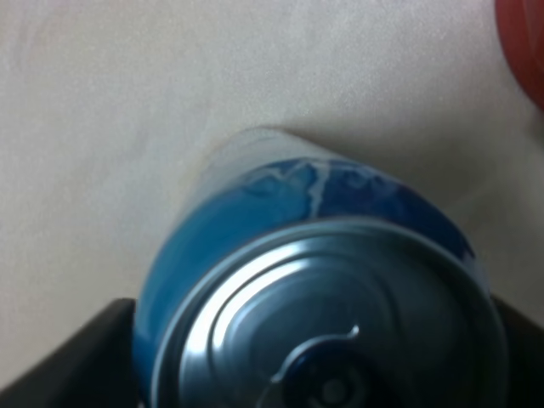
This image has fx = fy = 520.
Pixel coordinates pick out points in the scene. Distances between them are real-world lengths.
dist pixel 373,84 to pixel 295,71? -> 3.7 cm.
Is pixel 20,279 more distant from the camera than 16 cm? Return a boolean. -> True
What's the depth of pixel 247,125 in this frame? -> 24.0 cm.
